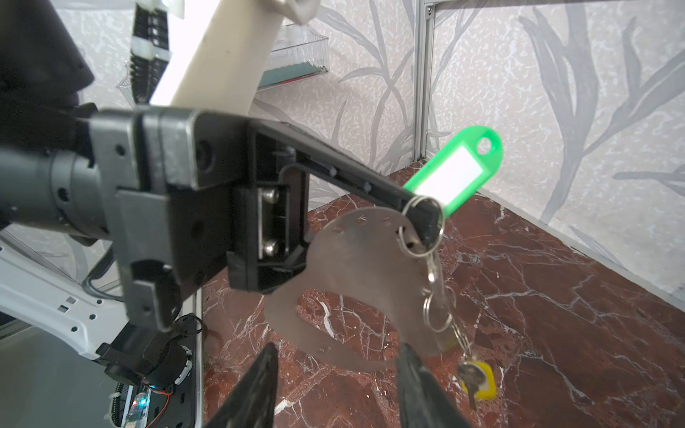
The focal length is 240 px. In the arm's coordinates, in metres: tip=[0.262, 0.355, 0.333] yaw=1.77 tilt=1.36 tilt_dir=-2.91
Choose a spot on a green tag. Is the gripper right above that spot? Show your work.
Green tag: at (457, 170)
Spot straight below the gripper: below the picture
Error right in the picture ≈ 0.061 m
Error up in the picture ≈ 0.044 m
Picture right, in the arm's axes = (cos(yaw), sin(yaw)) = (cos(1.77), sin(1.77)) = (-0.198, 0.980)
Picture up, in the arm's axes = (-sin(yaw), cos(yaw)) = (-0.980, -0.198)
Move = error right × picture right + error up × picture up = 0.061 × (-0.198, 0.980) + 0.044 × (-0.980, -0.198) = (-0.055, 0.051) m
Goal = tip + move = (0.262, 0.355) + (-0.055, 0.051) = (0.207, 0.406) m
Distance to move = √((-0.055)² + 0.051²) = 0.075 m
Lined up (within 0.02 m)? 0.075 ≥ 0.02, so no
